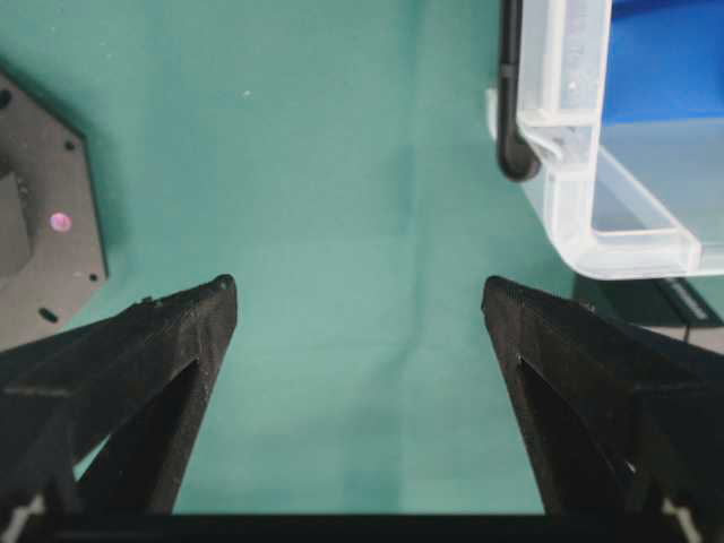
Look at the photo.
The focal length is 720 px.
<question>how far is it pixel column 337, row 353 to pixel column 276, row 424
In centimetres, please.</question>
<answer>7.0 cm</answer>
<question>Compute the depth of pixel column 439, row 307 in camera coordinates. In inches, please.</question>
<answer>17.7 in</answer>
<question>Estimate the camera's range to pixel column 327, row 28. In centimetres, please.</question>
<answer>37.5 cm</answer>
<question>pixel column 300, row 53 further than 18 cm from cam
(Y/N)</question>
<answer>Y</answer>
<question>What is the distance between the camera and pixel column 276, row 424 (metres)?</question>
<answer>0.487 m</answer>
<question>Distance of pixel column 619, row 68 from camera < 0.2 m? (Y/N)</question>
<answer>N</answer>
